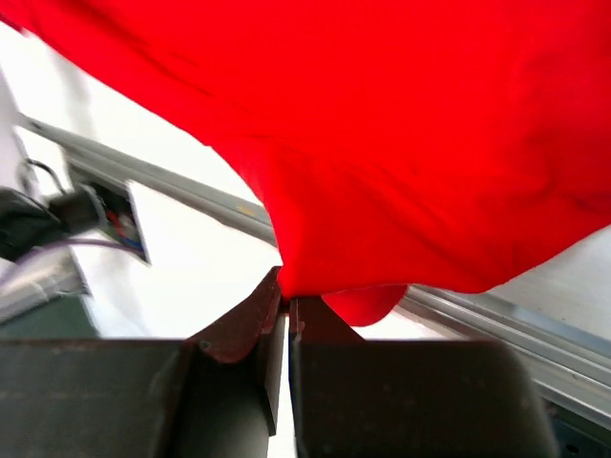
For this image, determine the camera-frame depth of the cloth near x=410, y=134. 0.186 m
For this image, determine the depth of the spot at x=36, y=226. 0.441 m
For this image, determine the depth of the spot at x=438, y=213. 0.188 m
